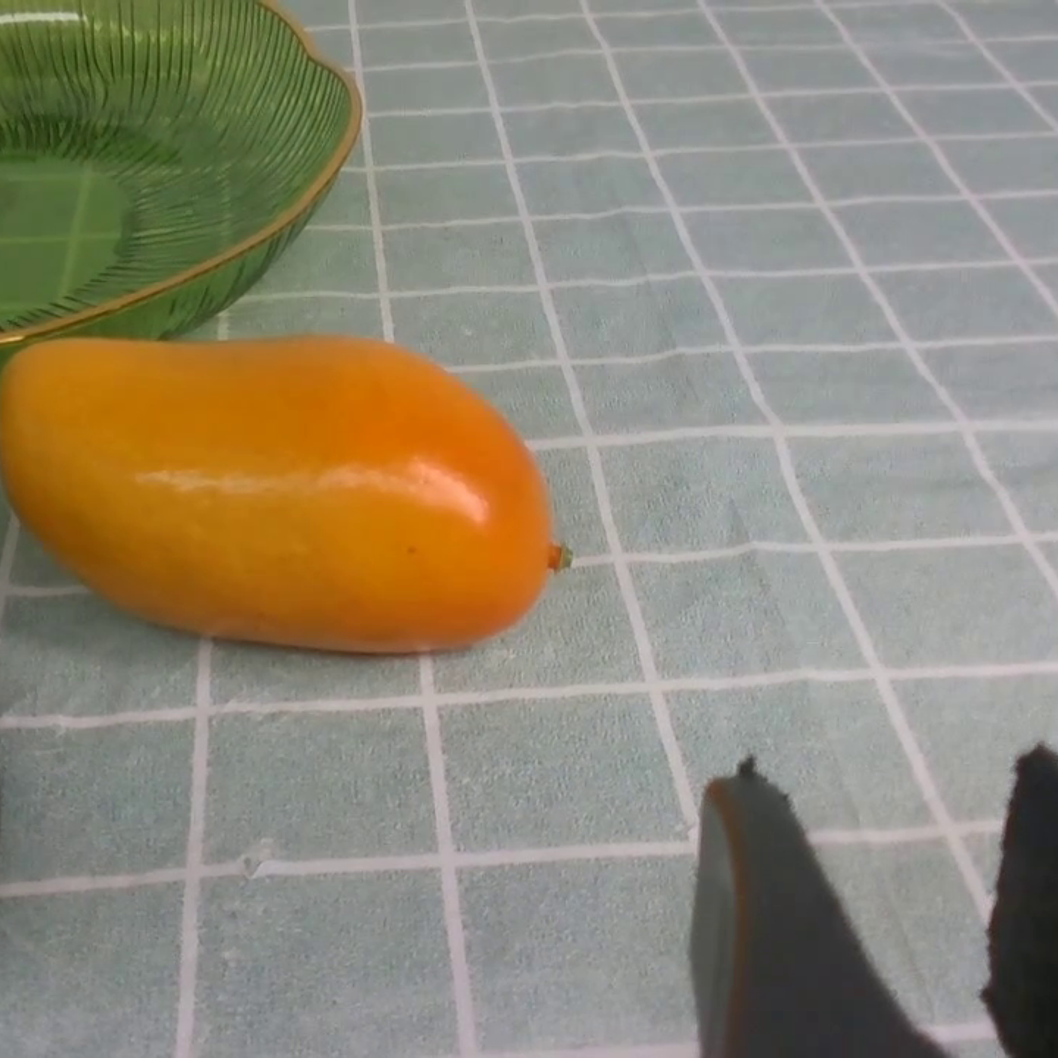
Prompt: Estimate the actual length of the mango.
Response: 4.3in

Prompt: Planning a pinch grasp: is the mango narrower than the 3in finger gap? (yes/no)
Response: yes

Prompt: Estimate the camera's range to the mango.
Response: 10.0in

